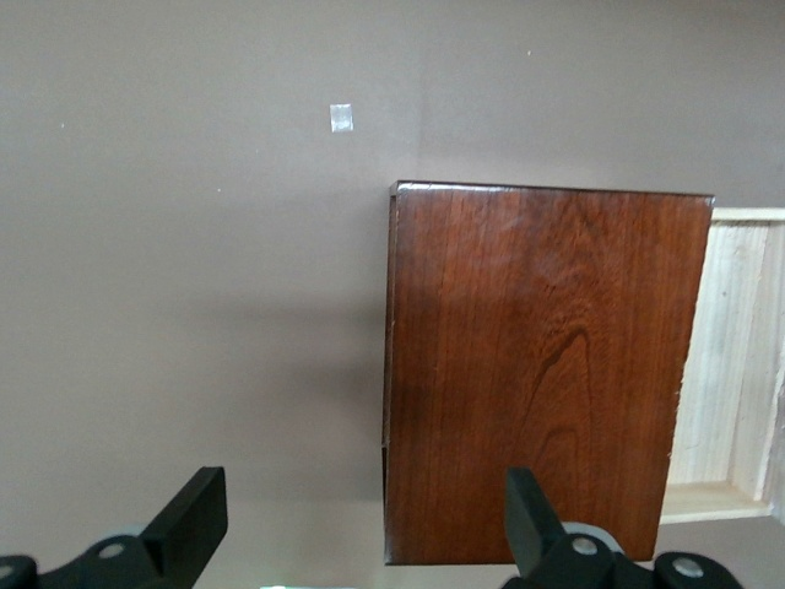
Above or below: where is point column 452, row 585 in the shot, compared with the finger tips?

Below.

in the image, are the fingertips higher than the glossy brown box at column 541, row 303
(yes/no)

No.

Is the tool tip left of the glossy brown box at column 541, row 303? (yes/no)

Yes.

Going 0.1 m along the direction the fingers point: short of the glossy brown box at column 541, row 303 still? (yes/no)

Yes.

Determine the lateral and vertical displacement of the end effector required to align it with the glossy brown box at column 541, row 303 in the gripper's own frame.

0.128 m to the right, 0.039 m up.

